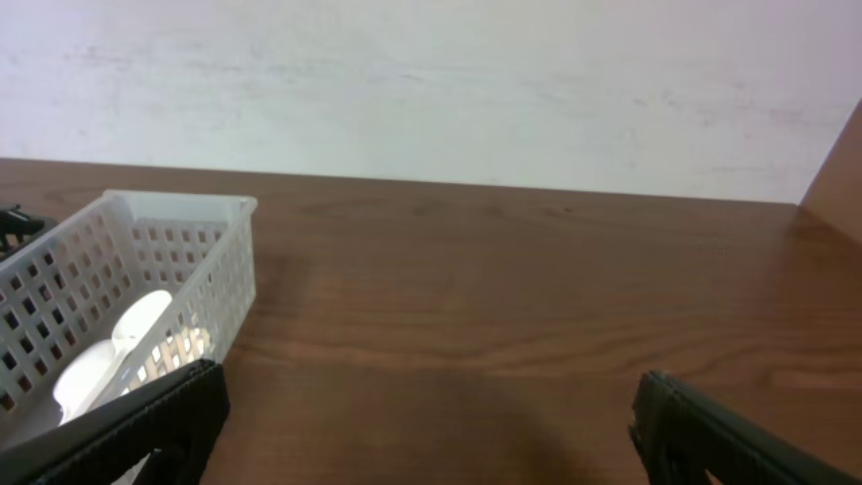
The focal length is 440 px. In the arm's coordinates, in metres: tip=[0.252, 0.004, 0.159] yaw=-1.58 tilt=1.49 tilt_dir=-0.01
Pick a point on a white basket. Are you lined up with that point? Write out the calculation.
White basket: pixel (148, 241)
Spot straight below the gripper: below the image
Gap right in the image ≈ -0.229 m
Gap up in the image ≈ 0.242 m
Image right, in the arm's axes = (cos(yaw), sin(yaw)) = (cos(-1.58), sin(-1.58)) = (-0.009, -1.000)
Image up, in the arm's axes = (-sin(yaw), cos(yaw)) = (1.000, -0.009)
Move = gap right × image right + gap up × image up = -0.229 × (-0.009, -1.000) + 0.242 × (1.000, -0.009) = (0.244, 0.227) m
Target = tip + move = (0.252, 0.004) + (0.244, 0.227) = (0.496, 0.231) m
Distance to move = √(0.244² + 0.227²) = 0.333 m
Lined up (within 0.02 m)? 0.333 ≥ 0.02, so no
